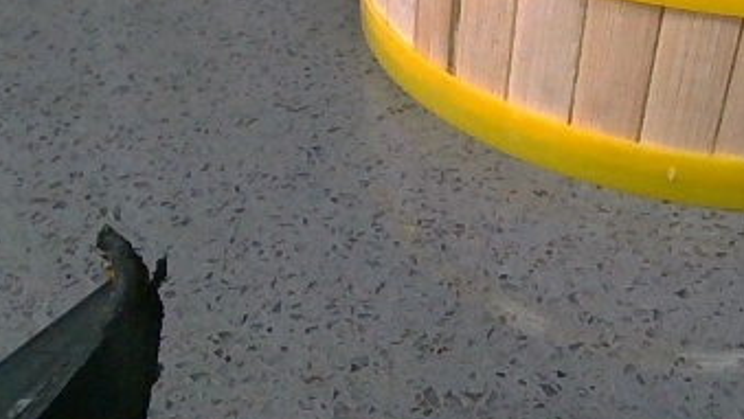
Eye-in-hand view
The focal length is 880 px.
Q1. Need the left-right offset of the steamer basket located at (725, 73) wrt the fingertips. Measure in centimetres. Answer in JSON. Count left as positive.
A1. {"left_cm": -5.7}

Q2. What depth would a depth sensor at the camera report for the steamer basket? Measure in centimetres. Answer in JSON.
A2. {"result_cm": 20.0}

